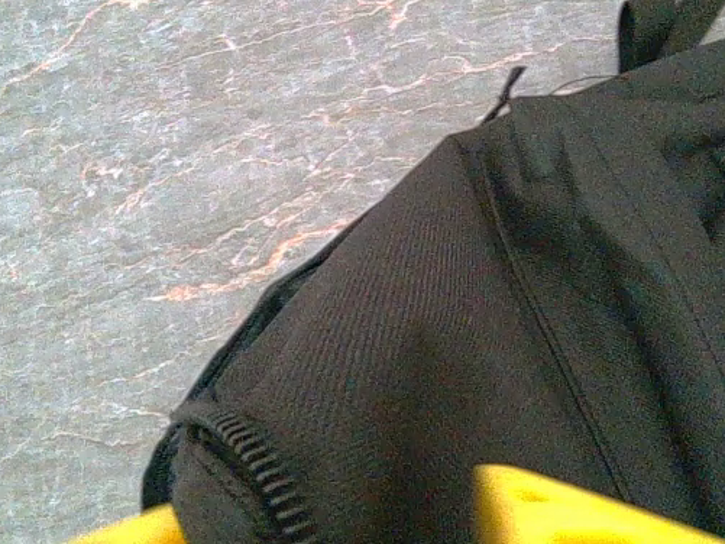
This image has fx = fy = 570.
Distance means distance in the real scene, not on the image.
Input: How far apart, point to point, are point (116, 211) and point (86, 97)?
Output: I'd say 120 mm.
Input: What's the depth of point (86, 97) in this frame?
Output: 492 mm.
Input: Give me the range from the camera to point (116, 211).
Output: Close to 447 mm.
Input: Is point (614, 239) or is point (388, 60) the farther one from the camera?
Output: Farther: point (388, 60)
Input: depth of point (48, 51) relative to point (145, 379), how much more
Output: Just about 126 mm.
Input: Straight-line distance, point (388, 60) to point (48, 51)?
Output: They're about 320 mm apart.
